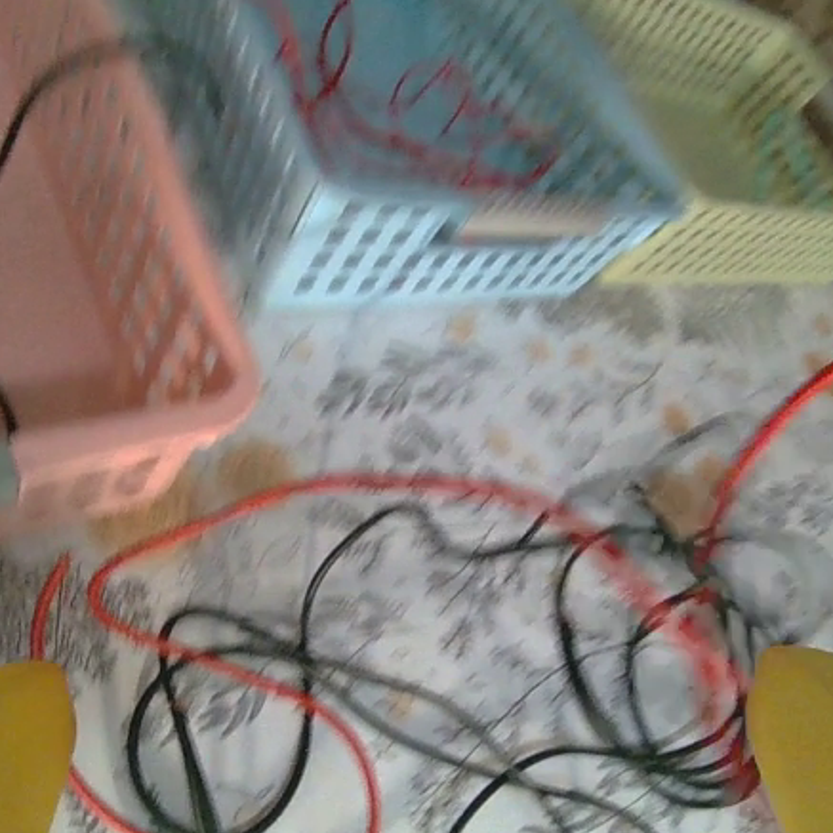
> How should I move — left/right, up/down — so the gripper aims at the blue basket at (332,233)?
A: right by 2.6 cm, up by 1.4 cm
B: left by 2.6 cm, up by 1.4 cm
B
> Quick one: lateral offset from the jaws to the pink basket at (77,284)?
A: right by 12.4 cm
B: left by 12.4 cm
B
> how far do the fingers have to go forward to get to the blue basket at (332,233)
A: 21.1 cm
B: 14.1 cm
A
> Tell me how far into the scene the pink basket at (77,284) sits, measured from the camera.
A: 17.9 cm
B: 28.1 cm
B
